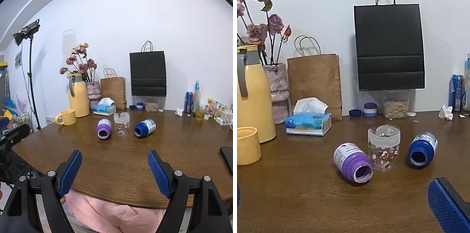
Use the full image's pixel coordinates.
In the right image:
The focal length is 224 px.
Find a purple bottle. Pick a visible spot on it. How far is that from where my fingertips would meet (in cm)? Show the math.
Where the fingertips would meet: at (332, 172), depth ≈ 13.1 cm
Purple bottle: at (353, 162), depth ≈ 42.0 cm
Ahead = object depth − fingertip depth = 42.0 − 13.1 = 28.9 cm
Right of the fingertips ≈ 4.0 cm
Down from the fingertips ≈ 5.9 cm
Straight-line distance = √(ahead² + right² + down²) = √(28.9² + 4.0² + 5.9²) = 29.8 cm
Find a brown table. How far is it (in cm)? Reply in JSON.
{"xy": [334, 226], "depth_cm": 31.8}
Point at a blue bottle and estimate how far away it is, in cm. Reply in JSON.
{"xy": [422, 150], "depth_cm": 45.1}
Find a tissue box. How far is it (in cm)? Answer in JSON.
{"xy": [309, 122], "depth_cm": 71.7}
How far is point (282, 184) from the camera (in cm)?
44.6
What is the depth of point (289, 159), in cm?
55.8
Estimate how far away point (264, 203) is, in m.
0.38
